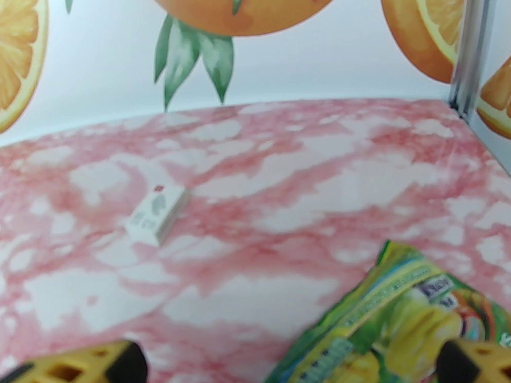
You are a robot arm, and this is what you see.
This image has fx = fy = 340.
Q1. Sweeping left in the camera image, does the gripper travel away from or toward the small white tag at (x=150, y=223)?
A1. toward

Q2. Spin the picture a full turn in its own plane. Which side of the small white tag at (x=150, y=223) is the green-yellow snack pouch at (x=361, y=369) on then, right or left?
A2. right

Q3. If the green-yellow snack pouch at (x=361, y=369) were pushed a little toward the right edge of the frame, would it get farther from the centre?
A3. yes

